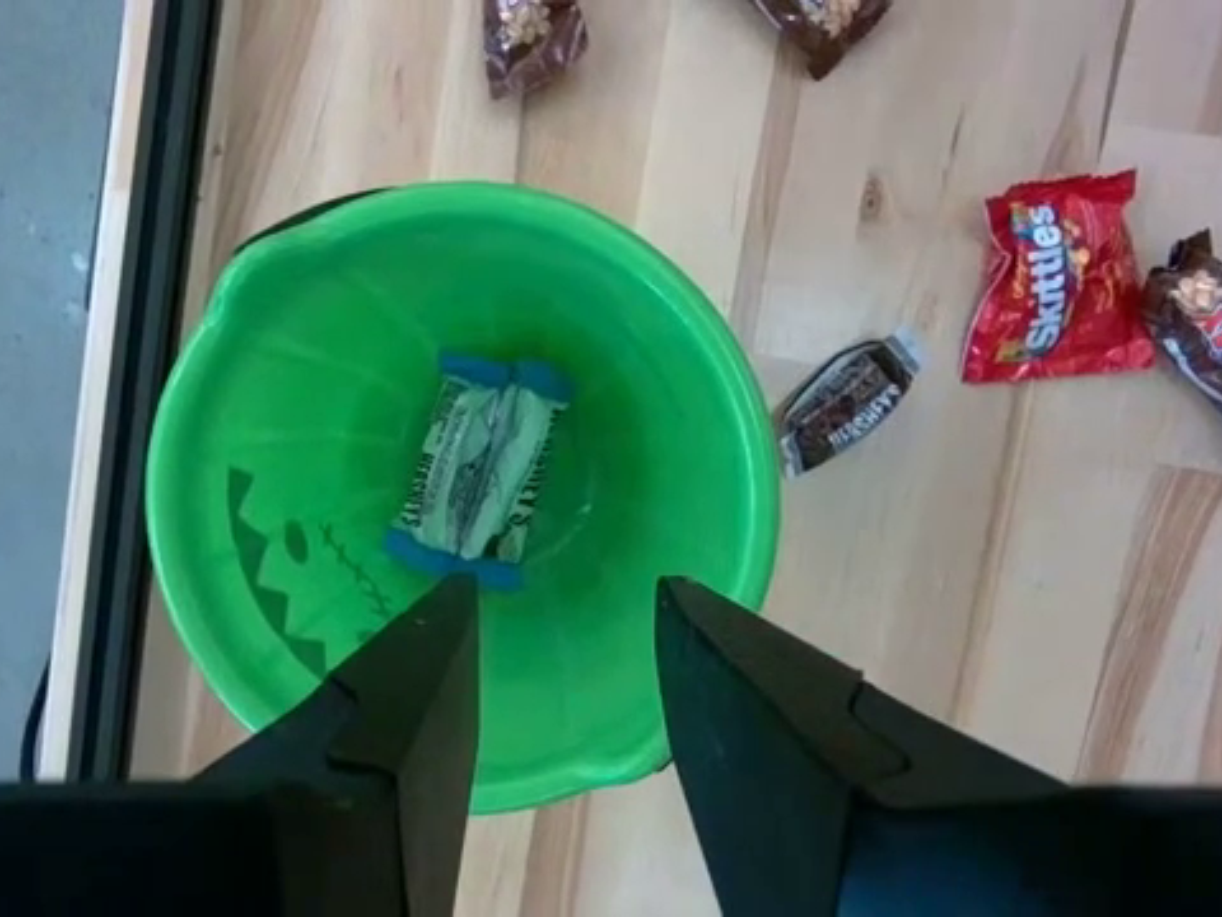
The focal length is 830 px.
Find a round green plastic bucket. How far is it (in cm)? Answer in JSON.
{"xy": [464, 268], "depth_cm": 25.0}
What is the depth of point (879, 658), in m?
0.344
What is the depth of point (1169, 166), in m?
0.320
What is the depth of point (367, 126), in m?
0.342
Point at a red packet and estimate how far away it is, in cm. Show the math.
Location: (1057, 327)
Opposite edges: (1038, 181), (1059, 376)
Apparent size = √((1059 − 1038)² + (376 − 181)²) = 196 px
Physical size ≈ 7.6 cm
Depth = focal length × physical size / apparent size = 830 × 7.6 / 196 = 32.2 cm
